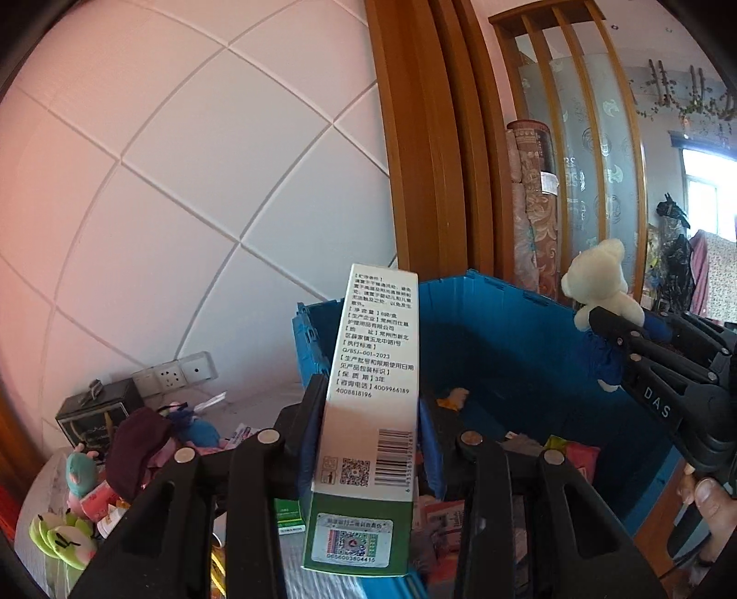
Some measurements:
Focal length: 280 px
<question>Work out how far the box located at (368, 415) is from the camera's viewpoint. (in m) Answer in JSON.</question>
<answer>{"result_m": 0.098}</answer>
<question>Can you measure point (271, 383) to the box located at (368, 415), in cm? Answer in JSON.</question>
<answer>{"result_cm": 73.5}</answer>
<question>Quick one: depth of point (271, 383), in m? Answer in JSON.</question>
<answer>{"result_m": 0.761}</answer>
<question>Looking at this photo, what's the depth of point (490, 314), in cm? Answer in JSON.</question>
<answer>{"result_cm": 53.7}</answer>
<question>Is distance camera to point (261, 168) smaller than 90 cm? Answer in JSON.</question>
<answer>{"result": true}</answer>
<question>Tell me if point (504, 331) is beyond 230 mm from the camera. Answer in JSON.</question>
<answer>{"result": true}</answer>
